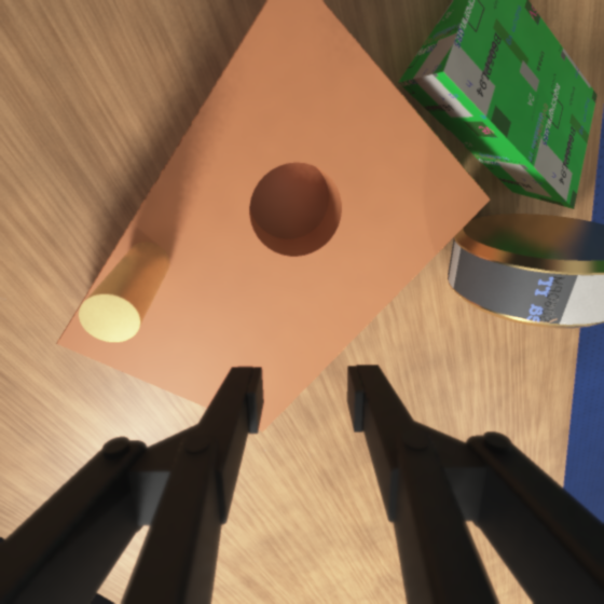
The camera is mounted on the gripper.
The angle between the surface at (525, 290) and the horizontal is 42°.
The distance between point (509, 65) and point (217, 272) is 17 cm.
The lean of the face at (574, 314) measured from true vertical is 76°.
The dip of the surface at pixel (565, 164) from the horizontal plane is 36°.
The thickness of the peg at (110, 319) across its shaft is 2 cm.
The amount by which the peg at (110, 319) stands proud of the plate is 5 cm.
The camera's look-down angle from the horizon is 60°.
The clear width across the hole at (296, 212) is 4 cm.
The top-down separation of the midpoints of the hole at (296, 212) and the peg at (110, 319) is 7 cm.
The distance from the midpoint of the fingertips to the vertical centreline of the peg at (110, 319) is 6 cm.
